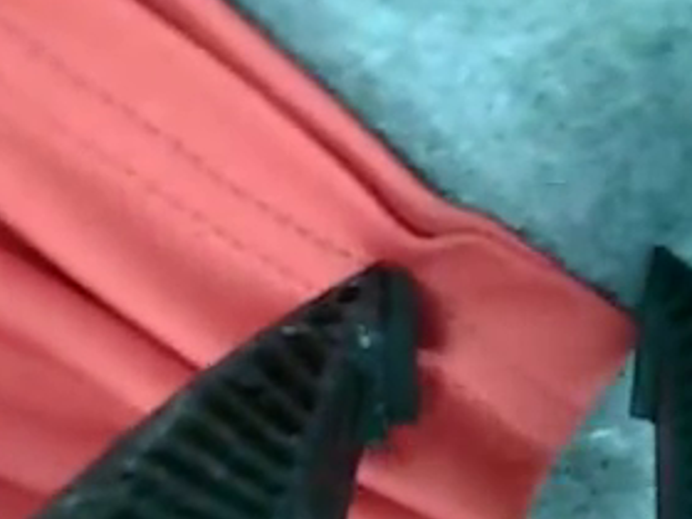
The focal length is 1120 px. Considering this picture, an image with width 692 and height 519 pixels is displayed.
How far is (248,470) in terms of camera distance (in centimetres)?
10.0

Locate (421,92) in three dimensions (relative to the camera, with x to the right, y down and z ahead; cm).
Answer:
(0.8, -1.7, 11.3)

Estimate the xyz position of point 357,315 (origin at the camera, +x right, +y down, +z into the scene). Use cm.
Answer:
(0.1, 0.6, 11.7)

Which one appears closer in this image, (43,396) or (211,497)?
(211,497)

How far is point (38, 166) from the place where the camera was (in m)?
0.121

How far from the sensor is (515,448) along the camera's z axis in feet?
0.427

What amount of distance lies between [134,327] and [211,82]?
3.5 centimetres

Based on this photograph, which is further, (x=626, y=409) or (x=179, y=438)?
(x=626, y=409)

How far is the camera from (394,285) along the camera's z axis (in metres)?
0.120

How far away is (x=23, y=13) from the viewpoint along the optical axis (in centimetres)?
11.2

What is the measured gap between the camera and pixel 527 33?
0.107m

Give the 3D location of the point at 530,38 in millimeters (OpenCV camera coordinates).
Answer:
(18, -22, 107)

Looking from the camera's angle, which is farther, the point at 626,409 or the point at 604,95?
the point at 626,409

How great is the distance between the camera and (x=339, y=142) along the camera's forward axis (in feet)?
0.378

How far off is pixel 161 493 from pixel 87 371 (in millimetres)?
44

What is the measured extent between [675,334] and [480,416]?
30 mm

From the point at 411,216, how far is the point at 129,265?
32mm

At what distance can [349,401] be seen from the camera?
4.57 inches

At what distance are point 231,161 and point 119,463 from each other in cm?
3.3

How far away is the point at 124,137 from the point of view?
119 millimetres

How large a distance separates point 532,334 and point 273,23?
4.4 centimetres
